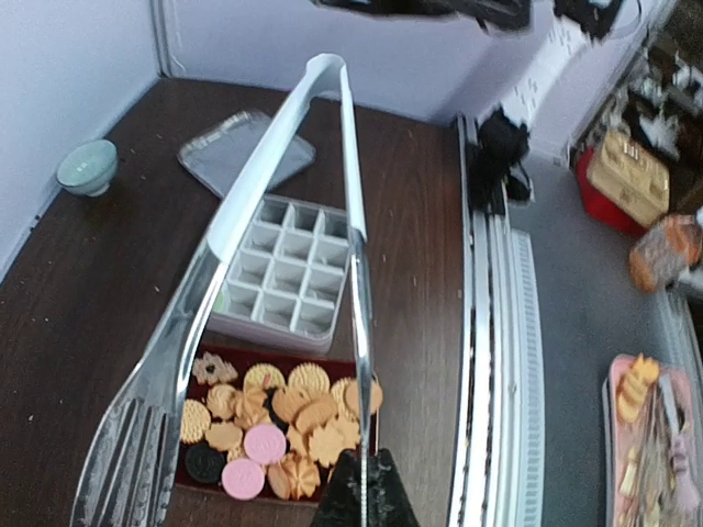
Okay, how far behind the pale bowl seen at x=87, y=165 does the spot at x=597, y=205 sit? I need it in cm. 16.0
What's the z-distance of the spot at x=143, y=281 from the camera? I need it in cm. 44.1
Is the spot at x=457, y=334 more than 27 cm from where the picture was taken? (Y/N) Y
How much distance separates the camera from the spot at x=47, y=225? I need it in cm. 45.2
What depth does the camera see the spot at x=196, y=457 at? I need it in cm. 33.2
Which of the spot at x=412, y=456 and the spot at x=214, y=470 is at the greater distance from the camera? spot at x=412, y=456
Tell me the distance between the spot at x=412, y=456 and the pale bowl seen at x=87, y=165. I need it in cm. 66.6
